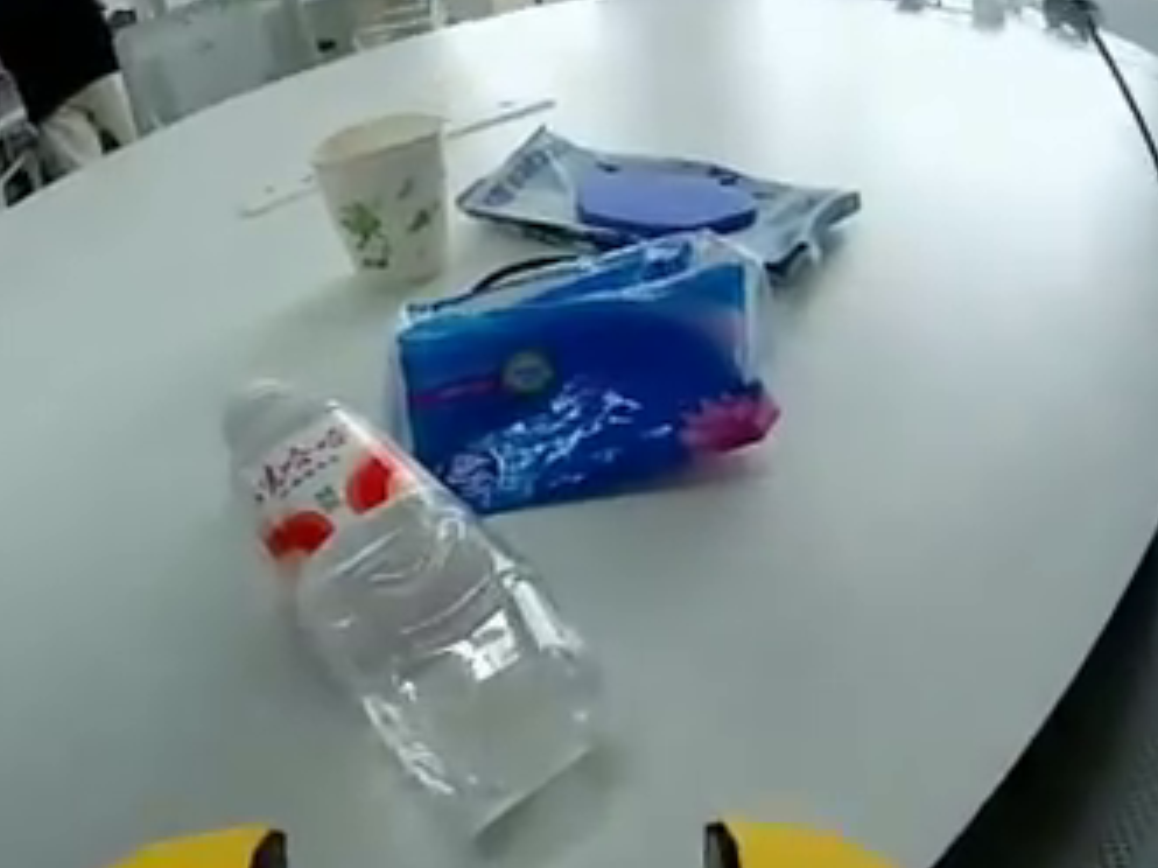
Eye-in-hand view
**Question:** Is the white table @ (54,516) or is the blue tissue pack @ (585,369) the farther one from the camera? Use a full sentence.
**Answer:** From the camera's viewpoint, the farther of the white table @ (54,516) and the blue tissue pack @ (585,369) is the white table.

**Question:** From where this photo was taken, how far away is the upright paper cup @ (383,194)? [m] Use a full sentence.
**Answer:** The upright paper cup @ (383,194) lies at roughly 0.343 m from the camera.

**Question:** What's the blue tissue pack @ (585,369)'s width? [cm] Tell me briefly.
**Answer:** The blue tissue pack @ (585,369) is approximately 13.6 cm in width.

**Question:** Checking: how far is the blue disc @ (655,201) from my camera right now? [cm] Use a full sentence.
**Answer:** The estimated depth of the blue disc @ (655,201) from the camera is 39.0 cm.

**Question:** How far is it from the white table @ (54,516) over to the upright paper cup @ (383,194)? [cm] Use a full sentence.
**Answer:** The distance from the white table @ (54,516) to the upright paper cup @ (383,194) is 22.5 cm.

